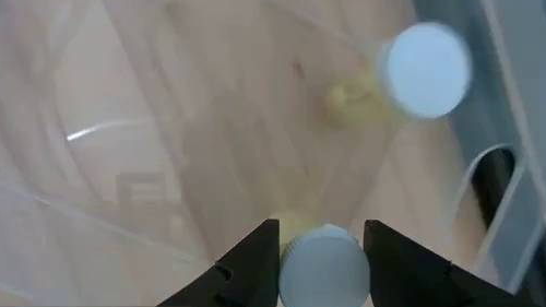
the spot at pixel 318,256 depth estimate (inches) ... 3.4
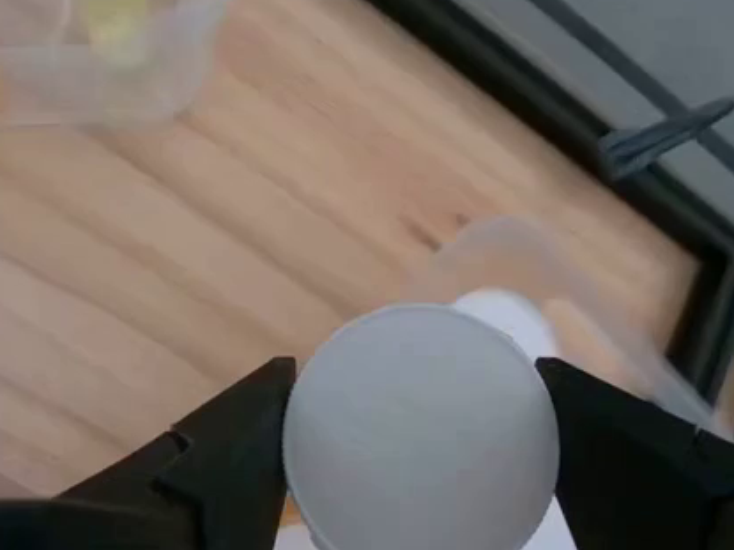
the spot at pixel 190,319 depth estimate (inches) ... 8.8
